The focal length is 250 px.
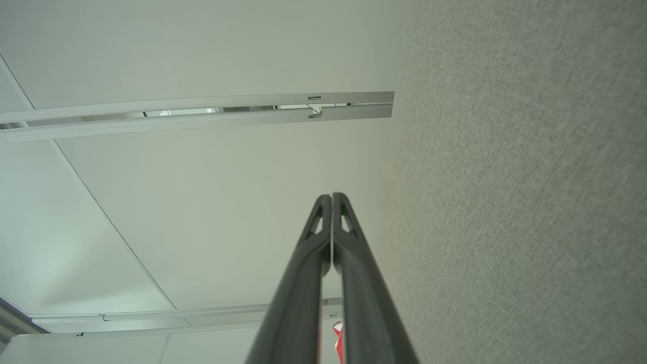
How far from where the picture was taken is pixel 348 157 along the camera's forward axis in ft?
2.597

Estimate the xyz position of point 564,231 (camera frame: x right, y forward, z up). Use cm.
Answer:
(12.7, 12.7, -2.7)

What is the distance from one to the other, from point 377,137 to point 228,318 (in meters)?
1.175

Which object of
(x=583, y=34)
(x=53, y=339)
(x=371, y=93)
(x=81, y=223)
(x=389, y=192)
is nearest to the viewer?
(x=583, y=34)

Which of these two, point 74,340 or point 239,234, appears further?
point 74,340

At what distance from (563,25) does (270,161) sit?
728 mm

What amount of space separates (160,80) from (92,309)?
1.287m

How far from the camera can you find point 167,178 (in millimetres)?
807

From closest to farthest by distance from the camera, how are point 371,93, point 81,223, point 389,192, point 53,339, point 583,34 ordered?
point 583,34 → point 389,192 → point 371,93 → point 81,223 → point 53,339

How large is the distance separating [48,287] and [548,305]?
1.742 meters

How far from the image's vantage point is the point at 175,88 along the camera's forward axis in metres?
0.653

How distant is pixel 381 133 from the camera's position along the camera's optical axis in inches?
29.46

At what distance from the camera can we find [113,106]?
0.668 meters

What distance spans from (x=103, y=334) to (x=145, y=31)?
1.577m

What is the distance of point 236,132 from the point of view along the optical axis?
72.8cm

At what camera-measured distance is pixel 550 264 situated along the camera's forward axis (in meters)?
0.135

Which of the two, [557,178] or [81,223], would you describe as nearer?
[557,178]

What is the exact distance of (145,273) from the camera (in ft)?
3.463

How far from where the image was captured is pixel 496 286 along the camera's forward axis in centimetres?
17.6

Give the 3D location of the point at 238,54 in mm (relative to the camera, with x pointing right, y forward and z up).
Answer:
(-208, 615, 314)

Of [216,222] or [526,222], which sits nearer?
[526,222]

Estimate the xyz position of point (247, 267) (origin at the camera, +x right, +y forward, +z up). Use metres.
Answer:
(-0.325, 1.075, -0.378)

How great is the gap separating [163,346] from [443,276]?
154.9 centimetres
